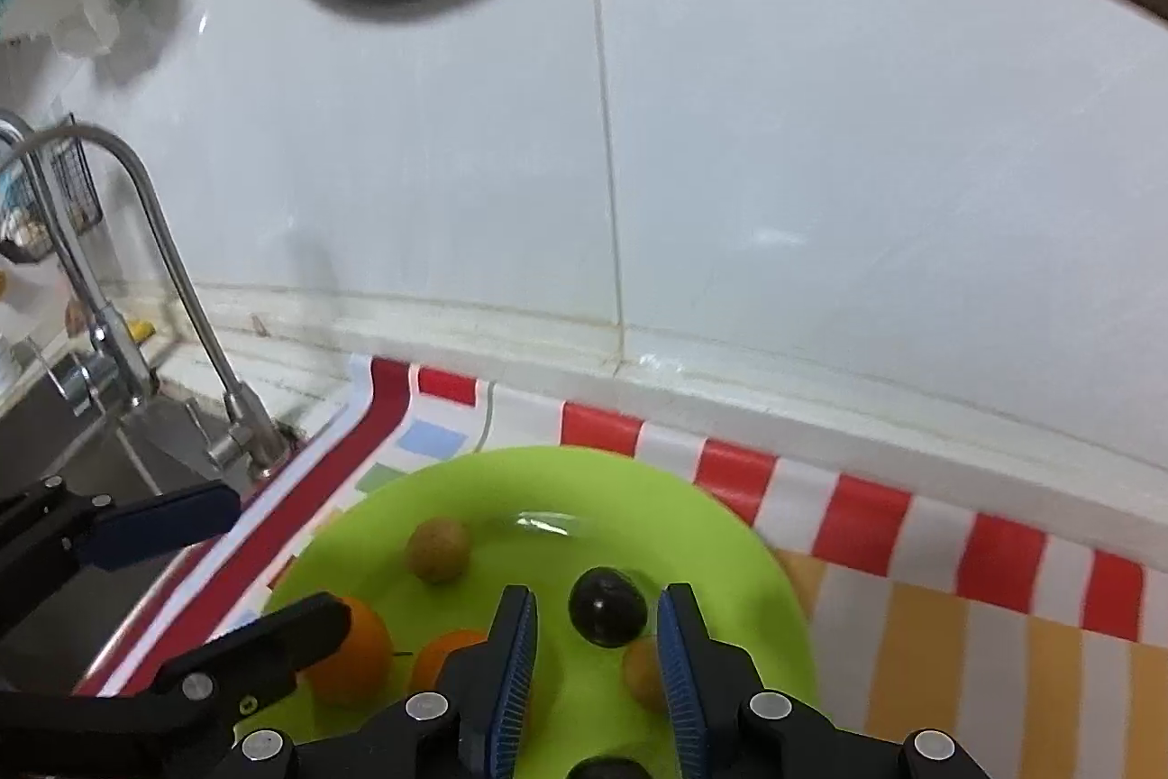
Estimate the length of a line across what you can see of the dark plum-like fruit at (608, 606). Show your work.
True size ≈ 2.6 cm
Edge pixels: (581, 634), (632, 583)
Size in the image = √((632 − 581)² + (634 − 583)²) = 72 px
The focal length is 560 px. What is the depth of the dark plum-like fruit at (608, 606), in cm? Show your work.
Distance = focal length × true size ÷ size in the image = 560 × 2.6 ÷ 72 = 20.2 cm
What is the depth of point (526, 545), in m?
0.238
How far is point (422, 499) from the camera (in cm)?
24.7
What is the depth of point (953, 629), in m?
0.191
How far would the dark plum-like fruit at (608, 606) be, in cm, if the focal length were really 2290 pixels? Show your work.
Distance = focal length × true size ÷ size in the image = 2290 × 2.6 ÷ 72 = 82.7 cm
